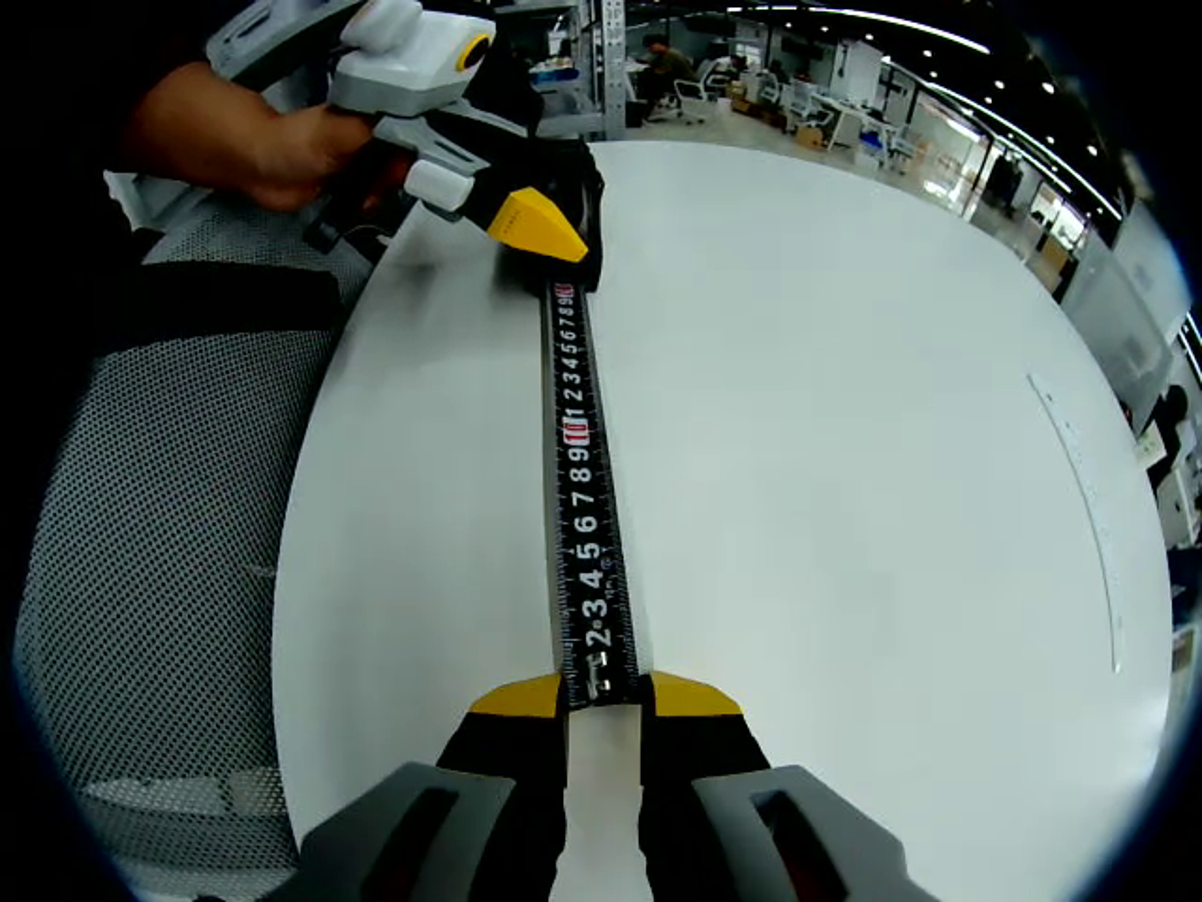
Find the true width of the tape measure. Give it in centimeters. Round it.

approximately 2cm

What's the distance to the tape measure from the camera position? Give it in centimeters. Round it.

approximately 11cm

